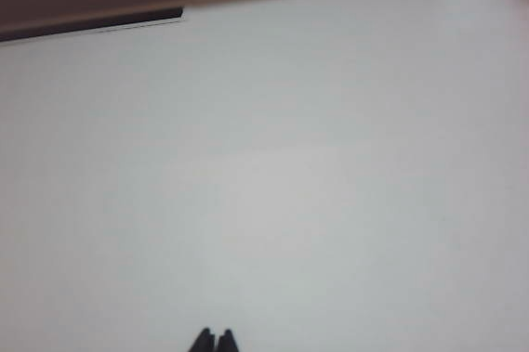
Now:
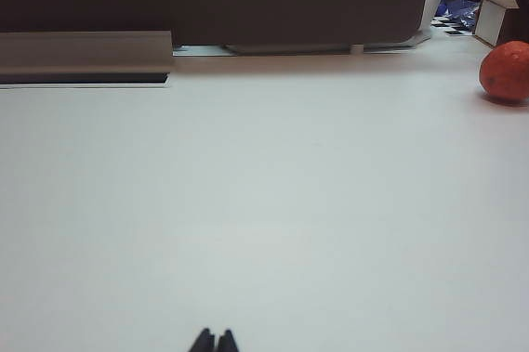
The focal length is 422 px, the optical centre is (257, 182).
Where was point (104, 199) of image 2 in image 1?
[129, 139]
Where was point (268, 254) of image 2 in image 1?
[301, 177]
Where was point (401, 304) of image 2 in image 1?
[448, 214]
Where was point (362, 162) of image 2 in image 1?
[397, 74]
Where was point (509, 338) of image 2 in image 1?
out of view
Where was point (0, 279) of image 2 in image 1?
[36, 223]
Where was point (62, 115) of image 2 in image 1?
[80, 62]
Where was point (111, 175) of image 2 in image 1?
[133, 115]
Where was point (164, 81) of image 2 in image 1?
[178, 15]
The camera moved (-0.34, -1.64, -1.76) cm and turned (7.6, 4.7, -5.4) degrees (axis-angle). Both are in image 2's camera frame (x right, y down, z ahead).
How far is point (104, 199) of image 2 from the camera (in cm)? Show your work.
Same point in image 1: (129, 139)
Lens distortion: small
Corrected for the turn = (129, 139) rotated by (-7.6, -4.7, 5.4) degrees = (93, 181)
Shift in y = 181 - 199 = -18 px
Pixels from centre = 181 - 182 = -1 px
Depth = (focal length * move down - pixels from centre * move ahead) / shift = (422 * (-1.64) - (-1) * (-1.76)) / (-18) = (-692.08 - 1.76) / (-18) = -693.84 / (-18) = 38.5 cm
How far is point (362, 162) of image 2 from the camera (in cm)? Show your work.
Same point in image 1: (397, 74)
Lens distortion: small
Corrected for the turn = (397, 74) rotated by (-7.6, -4.7, 5.4) degrees = (363, 145)
Shift in y = 145 - 162 = -17 px
Pixels from centre = 145 - 182 = -37 px
Depth = (focal length * move down - pixels from centre * move ahead) / shift = (422 * (-1.64) - (-37) * (-1.76)) / (-17) = (-692.08 - 65.12) / (-17) = -757.2 / (-17) = 44.5 cm
